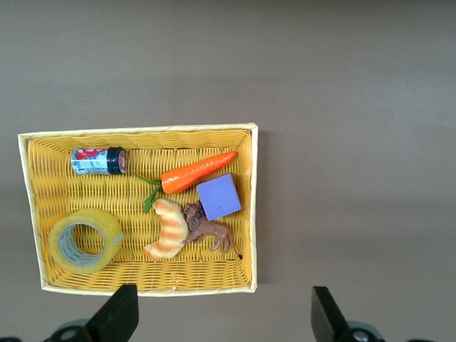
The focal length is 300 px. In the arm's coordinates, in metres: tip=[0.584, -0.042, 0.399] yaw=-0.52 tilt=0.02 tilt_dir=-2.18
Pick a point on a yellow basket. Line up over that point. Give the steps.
Yellow basket: at (198, 271)
Spot straight below the gripper: (239, 189)
Error right in the picture ~ -0.081 m
Error up in the picture ~ -0.155 m
Picture right, in the arm's axes = (cos(yaw), sin(yaw)) = (cos(-0.52), sin(-0.52)) = (0.868, -0.497)
Picture up, in the arm's axes = (-sin(yaw), cos(yaw)) = (0.497, 0.868)
Move = error right * picture right + error up * picture up = -0.081 * (0.868, -0.497) + (-0.155) * (0.497, 0.868) = (-0.147, -0.094) m
Target = tip + move = (0.584, -0.042) + (-0.147, -0.094) = (0.437, -0.136) m
Length of the move = sqrt((-0.147)**2 + (-0.094)**2) = 0.174 m
Already lined up (within 0.02 m)? 0.174 >= 0.02, so no
